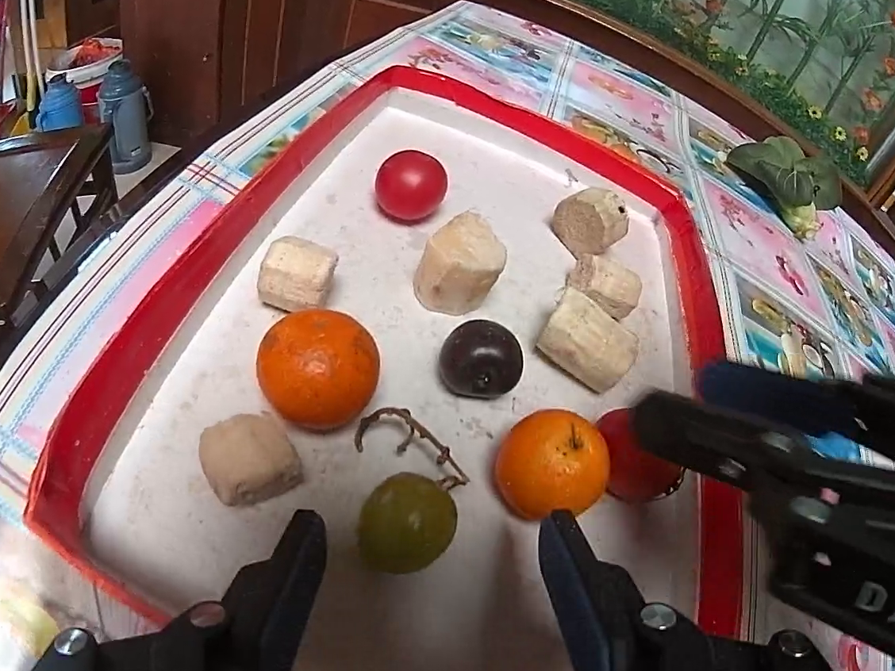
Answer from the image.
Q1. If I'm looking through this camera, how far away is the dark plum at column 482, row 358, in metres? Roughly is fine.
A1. 0.15 metres.

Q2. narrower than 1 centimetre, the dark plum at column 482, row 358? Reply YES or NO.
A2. NO.

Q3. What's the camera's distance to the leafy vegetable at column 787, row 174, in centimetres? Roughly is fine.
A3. 36 centimetres.

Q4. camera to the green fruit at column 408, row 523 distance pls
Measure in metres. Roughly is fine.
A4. 0.12 metres.

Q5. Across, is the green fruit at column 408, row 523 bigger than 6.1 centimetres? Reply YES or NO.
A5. NO.

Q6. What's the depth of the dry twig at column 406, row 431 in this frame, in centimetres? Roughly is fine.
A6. 15 centimetres.

